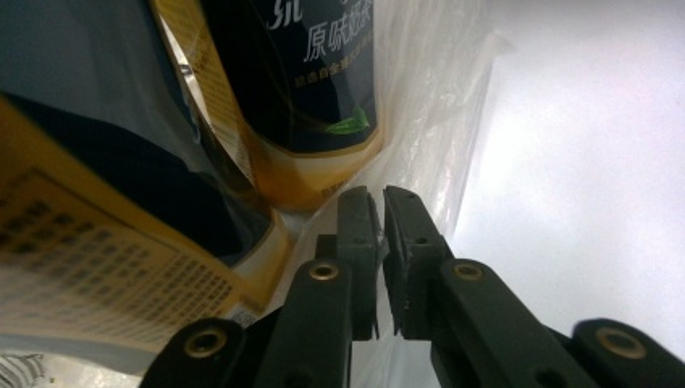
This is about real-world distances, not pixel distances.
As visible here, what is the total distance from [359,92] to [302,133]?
2.0cm

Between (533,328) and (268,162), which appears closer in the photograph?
(533,328)

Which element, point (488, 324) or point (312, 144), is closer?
point (488, 324)

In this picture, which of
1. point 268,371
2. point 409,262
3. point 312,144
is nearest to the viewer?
point 268,371

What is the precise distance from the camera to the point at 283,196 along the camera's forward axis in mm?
113

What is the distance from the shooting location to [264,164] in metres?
0.112

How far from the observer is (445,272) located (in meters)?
0.071

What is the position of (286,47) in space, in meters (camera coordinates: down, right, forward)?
(-0.033, -0.012, 0.078)

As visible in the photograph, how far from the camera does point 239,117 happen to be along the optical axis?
0.325 feet

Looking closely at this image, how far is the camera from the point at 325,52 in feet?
0.270

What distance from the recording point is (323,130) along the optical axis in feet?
0.332

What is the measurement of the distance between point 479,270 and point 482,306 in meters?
0.011

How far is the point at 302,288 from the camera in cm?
6.6

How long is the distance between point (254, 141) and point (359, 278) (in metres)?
0.053

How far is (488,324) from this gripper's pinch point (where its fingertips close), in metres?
0.059

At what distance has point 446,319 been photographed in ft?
0.228

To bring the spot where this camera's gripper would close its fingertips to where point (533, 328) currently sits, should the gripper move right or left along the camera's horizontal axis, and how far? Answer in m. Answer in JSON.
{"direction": "right", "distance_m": 0.021}

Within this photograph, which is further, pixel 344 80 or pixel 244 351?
pixel 344 80

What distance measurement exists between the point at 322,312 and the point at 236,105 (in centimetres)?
6.2

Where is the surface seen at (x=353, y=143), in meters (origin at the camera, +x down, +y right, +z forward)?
(-0.016, 0.003, 0.111)

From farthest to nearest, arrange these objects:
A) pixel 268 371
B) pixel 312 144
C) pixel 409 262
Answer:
pixel 312 144, pixel 409 262, pixel 268 371

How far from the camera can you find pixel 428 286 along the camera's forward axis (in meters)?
0.077

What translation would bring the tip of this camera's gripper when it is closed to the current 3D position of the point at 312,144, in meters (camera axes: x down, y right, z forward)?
(-0.022, -0.019, -0.009)

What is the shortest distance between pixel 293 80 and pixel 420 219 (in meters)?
0.047

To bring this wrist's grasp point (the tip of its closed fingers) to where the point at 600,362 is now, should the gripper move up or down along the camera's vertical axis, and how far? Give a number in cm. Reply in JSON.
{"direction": "down", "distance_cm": 1.9}

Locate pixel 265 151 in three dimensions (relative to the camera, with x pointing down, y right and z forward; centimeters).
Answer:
(-1.3, -2.3, 10.7)

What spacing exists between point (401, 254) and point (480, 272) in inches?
0.71
